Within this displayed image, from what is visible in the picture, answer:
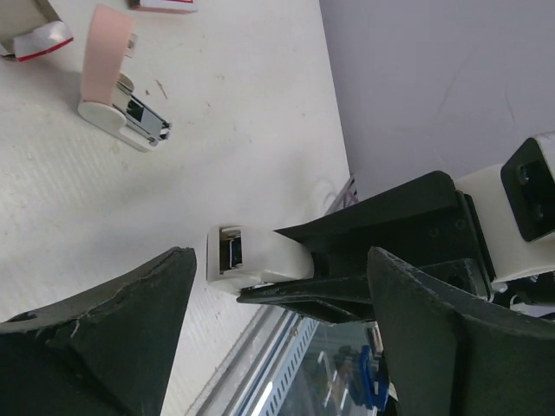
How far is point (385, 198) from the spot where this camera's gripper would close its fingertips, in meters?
0.075

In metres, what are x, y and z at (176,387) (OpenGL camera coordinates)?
(-0.076, -0.132, -0.252)

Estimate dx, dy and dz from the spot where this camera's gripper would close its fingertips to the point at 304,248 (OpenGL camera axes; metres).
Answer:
(0.015, -0.003, -0.047)

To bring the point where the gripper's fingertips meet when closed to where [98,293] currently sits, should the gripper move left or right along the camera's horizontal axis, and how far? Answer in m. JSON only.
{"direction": "left", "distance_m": 0.048}

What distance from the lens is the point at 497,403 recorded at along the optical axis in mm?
61

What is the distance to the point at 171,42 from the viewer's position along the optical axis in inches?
10.65

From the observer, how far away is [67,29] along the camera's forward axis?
0.183 metres

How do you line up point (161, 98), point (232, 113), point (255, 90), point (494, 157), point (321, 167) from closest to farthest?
point (161, 98) → point (232, 113) → point (255, 90) → point (321, 167) → point (494, 157)

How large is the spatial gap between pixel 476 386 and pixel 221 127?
0.299 metres

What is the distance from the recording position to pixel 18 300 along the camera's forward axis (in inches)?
6.48

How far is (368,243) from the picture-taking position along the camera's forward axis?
0.200m

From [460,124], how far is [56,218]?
2.245 feet

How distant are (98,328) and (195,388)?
9.14 inches

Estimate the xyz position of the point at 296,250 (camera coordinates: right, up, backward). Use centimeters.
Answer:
(1.0, -2.1, -18.6)

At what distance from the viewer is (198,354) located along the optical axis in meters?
0.277

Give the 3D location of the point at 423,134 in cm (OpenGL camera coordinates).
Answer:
(29.4, 15.5, -68.2)

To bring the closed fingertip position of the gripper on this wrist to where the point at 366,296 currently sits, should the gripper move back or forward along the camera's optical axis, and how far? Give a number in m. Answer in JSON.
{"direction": "forward", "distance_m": 0.027}

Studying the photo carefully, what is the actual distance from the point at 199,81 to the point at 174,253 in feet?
0.711

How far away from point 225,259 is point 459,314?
106 mm

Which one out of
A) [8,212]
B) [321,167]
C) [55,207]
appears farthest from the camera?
[321,167]

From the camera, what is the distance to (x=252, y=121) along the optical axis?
14.90 inches

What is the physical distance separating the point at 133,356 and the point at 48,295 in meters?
0.120

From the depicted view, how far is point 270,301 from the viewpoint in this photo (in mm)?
192

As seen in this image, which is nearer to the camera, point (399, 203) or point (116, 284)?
point (116, 284)

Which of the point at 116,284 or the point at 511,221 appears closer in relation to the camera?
the point at 116,284

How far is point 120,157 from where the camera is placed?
8.75 inches

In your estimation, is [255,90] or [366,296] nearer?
[366,296]
